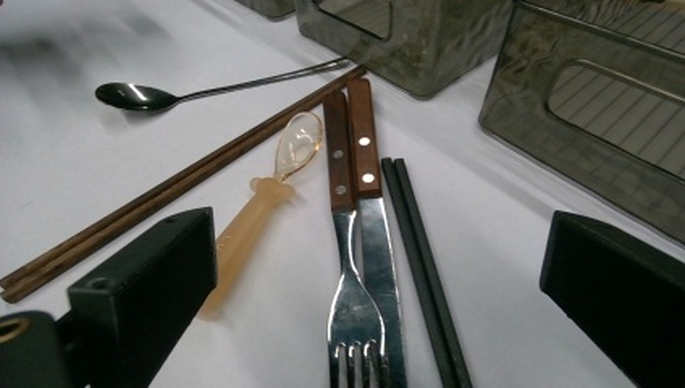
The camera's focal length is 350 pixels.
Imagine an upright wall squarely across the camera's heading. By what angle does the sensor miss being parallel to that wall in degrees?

51°

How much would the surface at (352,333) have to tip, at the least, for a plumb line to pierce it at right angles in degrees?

2°

